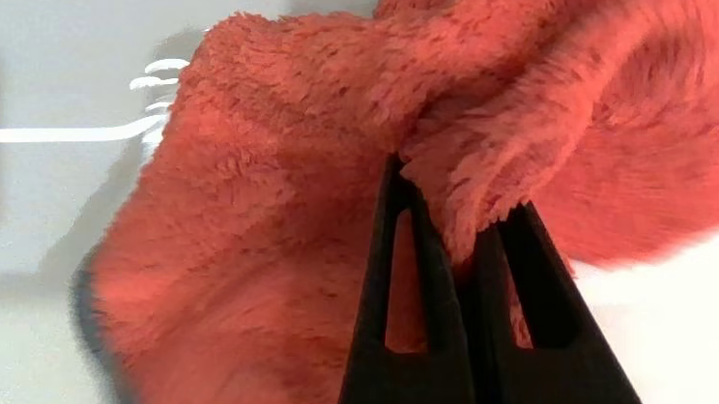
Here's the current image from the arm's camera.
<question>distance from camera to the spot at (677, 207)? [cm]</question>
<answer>12.5</answer>
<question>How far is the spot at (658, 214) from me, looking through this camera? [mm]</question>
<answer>126</answer>
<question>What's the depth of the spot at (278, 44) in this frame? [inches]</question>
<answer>5.1</answer>
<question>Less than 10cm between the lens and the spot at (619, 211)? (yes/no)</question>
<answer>no</answer>
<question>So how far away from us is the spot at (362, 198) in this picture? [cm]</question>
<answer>13.1</answer>
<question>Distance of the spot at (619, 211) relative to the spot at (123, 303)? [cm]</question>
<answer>10.8</answer>
